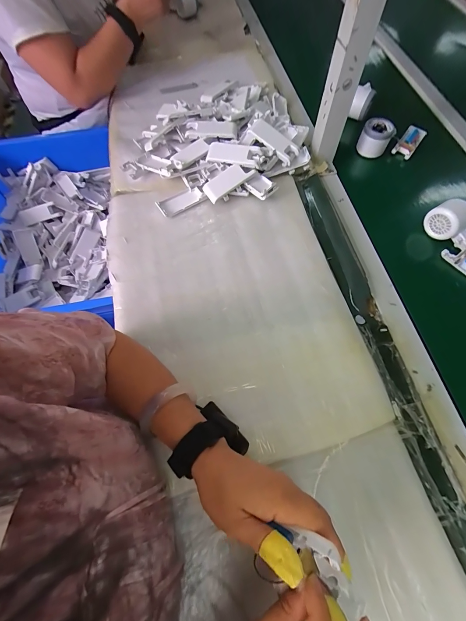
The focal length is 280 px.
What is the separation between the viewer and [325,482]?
0.337 metres

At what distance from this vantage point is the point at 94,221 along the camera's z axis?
2.345ft

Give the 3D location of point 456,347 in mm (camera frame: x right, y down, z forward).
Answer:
(431, 72, 540)

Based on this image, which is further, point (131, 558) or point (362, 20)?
point (362, 20)

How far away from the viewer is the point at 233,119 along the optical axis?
565mm

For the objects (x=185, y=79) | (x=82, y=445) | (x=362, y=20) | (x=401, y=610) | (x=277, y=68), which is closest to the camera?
(x=82, y=445)

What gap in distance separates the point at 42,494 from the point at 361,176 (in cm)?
74.0

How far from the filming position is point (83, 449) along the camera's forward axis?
0.234m

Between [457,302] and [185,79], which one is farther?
[185,79]

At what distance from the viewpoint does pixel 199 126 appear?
556mm

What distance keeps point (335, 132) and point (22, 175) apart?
763 millimetres

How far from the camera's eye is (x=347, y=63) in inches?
16.88

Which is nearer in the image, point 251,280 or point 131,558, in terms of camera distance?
point 131,558

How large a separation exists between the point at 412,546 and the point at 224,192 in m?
0.565

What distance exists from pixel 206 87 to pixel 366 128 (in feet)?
1.309

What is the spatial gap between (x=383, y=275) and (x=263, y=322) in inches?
8.67

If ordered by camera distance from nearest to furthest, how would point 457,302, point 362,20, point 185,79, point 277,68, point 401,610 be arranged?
point 401,610 < point 362,20 < point 457,302 < point 185,79 < point 277,68

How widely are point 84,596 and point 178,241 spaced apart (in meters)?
0.439

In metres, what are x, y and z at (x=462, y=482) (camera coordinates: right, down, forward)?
(0.279, 0.209, 0.340)

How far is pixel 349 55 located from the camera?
1.375 feet

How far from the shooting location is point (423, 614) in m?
0.290

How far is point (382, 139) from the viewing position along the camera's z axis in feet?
1.851

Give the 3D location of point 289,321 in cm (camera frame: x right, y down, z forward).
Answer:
(8.6, 1.7, 42.2)
